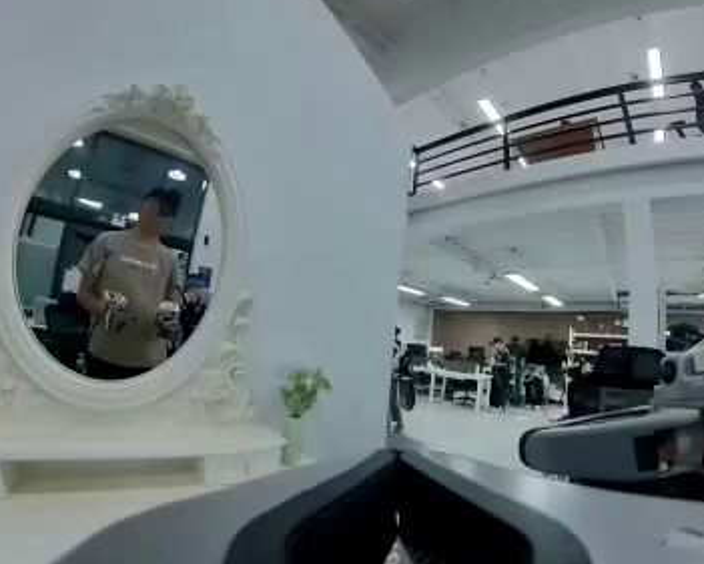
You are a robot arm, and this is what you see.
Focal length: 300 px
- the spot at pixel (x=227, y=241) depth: 29.7 in
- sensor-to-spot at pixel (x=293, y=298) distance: 34.5 in
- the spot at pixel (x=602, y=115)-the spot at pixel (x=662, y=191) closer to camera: the spot at pixel (x=662, y=191)
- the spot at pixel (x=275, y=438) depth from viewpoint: 26.1 in
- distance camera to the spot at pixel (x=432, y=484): 3.0 in
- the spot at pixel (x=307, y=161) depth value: 36.7 in
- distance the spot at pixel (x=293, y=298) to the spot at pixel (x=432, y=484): 32.4 in
